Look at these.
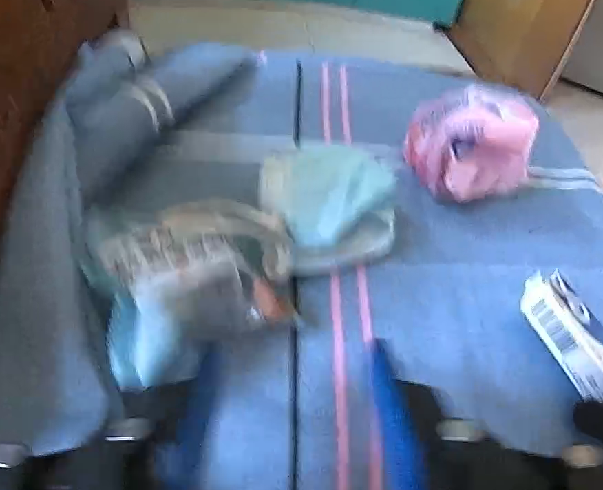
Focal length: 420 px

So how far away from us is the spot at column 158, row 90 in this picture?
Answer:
~22.2 centimeters
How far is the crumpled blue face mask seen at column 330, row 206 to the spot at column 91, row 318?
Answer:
~10.8 centimeters
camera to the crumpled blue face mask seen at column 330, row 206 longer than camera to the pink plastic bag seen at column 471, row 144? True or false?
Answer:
false
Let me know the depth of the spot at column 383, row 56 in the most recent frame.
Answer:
~126.9 centimeters
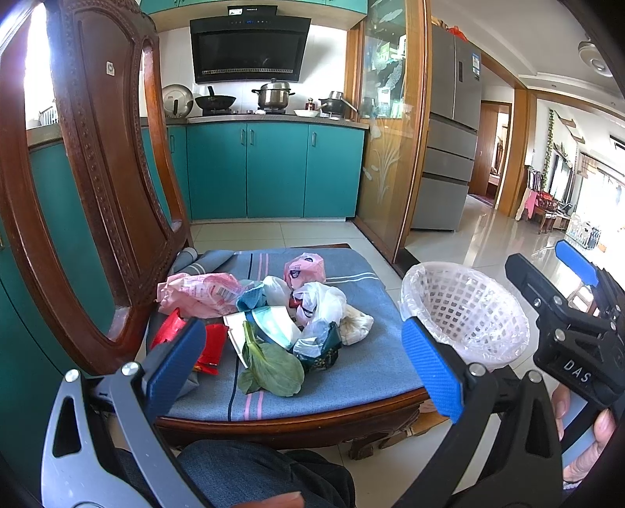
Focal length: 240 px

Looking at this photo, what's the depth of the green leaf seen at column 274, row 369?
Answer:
~24.8 centimeters
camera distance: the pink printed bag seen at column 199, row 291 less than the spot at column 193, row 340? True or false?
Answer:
false
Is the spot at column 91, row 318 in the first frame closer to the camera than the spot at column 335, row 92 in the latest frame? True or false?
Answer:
true
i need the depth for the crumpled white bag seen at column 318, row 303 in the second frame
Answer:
~30.3 centimeters
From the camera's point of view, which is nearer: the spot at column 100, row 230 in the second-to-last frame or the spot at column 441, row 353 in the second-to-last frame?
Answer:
the spot at column 100, row 230 in the second-to-last frame
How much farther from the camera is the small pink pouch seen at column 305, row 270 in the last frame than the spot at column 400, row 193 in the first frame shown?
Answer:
16.2 centimeters
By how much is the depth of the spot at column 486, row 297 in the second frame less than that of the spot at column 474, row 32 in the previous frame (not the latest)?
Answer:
93.1 centimeters
